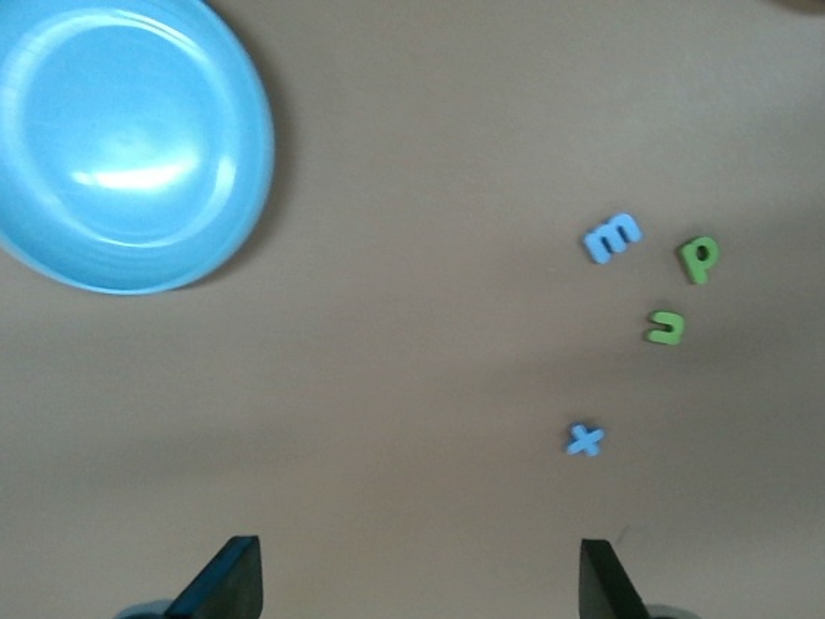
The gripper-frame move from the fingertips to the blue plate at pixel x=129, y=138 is 20 cm to the left, 19 cm up and 22 cm forward.
